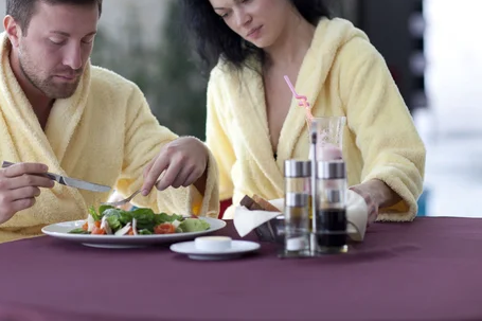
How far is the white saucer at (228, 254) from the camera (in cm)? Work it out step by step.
Endpoints: (170, 250), (260, 248)
Physical size ≈ 11.9 cm
Apparent size = sqrt((260 - 170)^2 + (250 - 248)^2) = 90 px
Focal length ≈ 1560 px
Depth = focal length * physical size / apparent size = 1560 * 11.9 / 90 = 206.3 cm
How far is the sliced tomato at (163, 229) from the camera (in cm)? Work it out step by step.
Endpoints: (154, 228), (176, 228)
Physical size ≈ 3.1 cm
Apparent size = 176 - 154 = 22 px
Depth = focal length * physical size / apparent size = 1560 * 3.1 / 22 = 219.8 cm
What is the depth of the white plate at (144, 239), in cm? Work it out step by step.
Endpoints: (40, 230), (223, 227)
Physical size ≈ 25.2 cm
Apparent size = sqrt((223 - 40)^2 + (230 - 227)^2) = 183 px
Depth = focal length * physical size / apparent size = 1560 * 25.2 / 183 = 214.8 cm
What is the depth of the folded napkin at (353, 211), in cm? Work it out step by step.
Endpoints: (233, 211), (367, 216)
Physical size ≈ 18.4 cm
Apparent size = sqrt((367 - 233)^2 + (216 - 211)^2) = 134 px
Depth = focal length * physical size / apparent size = 1560 * 18.4 / 134 = 214.2 cm
